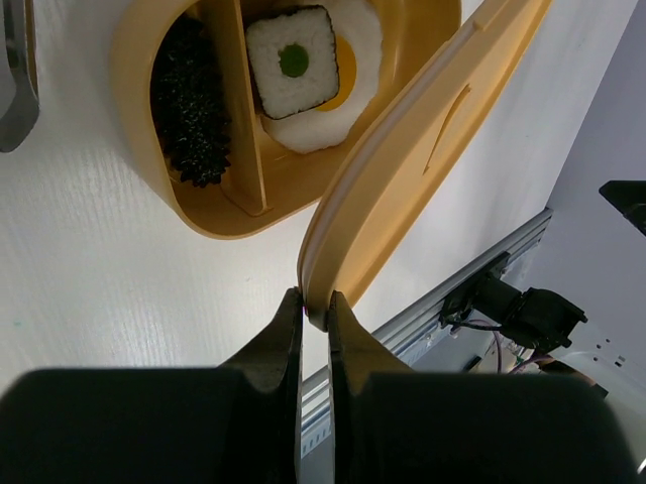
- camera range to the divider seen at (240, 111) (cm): 16.4
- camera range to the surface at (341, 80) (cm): 21.4
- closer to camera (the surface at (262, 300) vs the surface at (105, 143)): surface at (105, 143)
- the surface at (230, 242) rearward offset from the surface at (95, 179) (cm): 7.0
